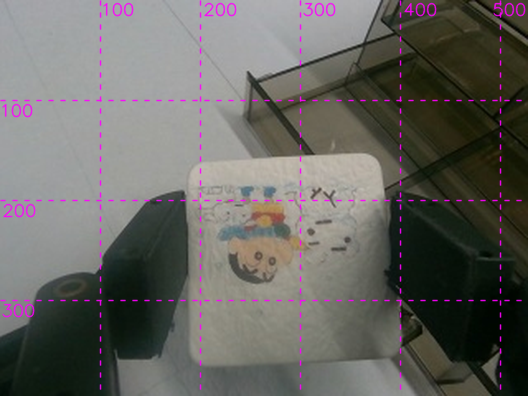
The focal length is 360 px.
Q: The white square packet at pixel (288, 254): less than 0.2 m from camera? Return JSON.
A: {"answer": true}
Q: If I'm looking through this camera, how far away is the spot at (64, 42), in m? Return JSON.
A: {"answer_m": 0.208}
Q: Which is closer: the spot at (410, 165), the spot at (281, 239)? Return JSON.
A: {"answer": "spot at (281, 239)"}
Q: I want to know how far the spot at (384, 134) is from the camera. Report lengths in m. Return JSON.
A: {"answer_m": 0.200}
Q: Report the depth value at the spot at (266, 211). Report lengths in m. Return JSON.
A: {"answer_m": 0.089}
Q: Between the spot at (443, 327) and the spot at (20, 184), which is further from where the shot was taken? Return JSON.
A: {"answer": "spot at (20, 184)"}
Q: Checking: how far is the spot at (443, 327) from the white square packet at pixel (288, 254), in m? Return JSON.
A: {"answer_m": 0.036}
